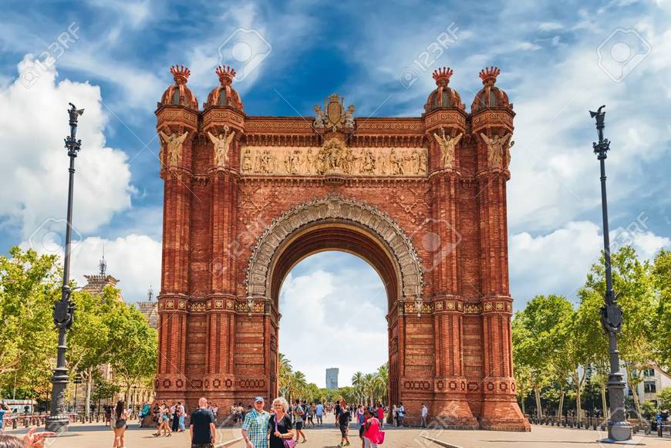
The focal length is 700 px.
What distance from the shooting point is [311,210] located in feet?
117

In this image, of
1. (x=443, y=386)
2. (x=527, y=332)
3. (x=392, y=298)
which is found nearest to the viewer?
(x=443, y=386)

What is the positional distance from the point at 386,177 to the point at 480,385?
11405 millimetres

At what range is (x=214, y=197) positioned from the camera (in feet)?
115

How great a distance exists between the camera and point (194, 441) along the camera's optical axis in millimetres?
12078

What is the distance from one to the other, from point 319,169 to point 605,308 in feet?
56.1

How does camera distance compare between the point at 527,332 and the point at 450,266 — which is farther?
the point at 527,332

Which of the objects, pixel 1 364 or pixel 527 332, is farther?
pixel 527 332

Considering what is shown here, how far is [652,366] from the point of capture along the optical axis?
39.0 m

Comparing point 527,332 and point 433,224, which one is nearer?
point 433,224

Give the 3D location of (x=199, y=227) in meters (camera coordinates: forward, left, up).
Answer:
(35.66, 6.97, -0.16)

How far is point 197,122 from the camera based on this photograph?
35.8 meters

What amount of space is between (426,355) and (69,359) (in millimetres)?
28717

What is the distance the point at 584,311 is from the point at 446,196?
15185 mm

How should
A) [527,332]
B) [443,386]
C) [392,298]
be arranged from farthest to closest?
[527,332] > [392,298] > [443,386]

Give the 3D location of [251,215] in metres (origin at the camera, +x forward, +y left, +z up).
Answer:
(35.78, 4.30, 0.44)

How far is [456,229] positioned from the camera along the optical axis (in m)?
35.2

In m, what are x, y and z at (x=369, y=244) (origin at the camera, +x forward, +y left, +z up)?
(38.16, -1.88, -1.14)

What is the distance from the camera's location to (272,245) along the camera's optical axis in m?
35.4

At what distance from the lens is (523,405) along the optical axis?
69375 millimetres

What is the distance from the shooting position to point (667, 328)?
34.2 metres

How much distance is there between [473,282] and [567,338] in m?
18.0

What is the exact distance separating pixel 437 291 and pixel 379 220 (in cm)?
465
